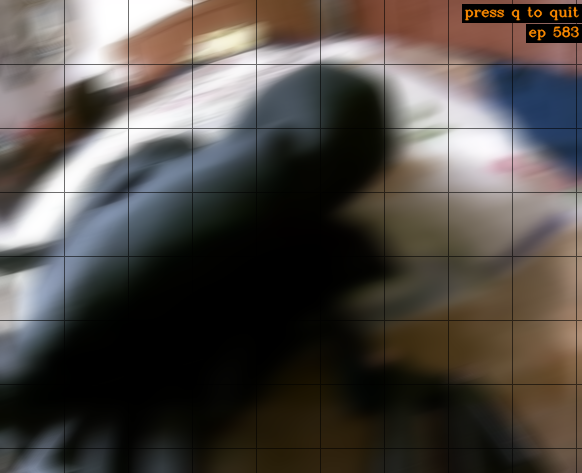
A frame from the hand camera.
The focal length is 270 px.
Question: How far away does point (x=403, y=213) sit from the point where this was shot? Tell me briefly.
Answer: 148 mm, roughly.

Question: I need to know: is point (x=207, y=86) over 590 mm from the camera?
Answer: yes

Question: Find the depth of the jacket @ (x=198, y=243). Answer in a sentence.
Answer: It's 72 mm away.

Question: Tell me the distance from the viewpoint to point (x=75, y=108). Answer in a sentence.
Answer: The depth is 1054 mm.

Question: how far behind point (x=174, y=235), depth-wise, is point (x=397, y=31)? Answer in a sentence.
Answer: It's 629 mm deeper.

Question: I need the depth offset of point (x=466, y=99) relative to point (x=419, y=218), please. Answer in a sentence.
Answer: My estimate is 94 mm.

